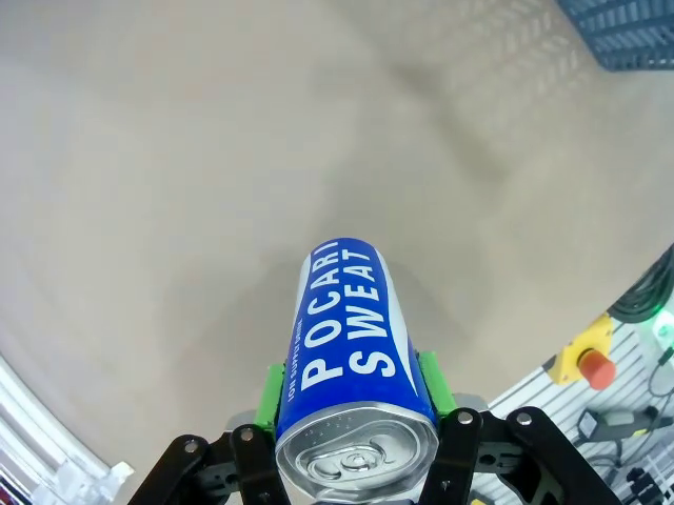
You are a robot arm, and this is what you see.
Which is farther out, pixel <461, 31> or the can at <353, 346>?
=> pixel <461, 31>
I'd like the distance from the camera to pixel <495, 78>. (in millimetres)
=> 218 mm
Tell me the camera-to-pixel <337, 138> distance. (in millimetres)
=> 231 mm
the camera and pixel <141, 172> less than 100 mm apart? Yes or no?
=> no
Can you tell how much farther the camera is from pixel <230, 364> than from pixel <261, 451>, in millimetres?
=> 191 mm
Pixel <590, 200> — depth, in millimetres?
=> 241 mm
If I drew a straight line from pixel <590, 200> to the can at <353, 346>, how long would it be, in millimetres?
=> 234 mm
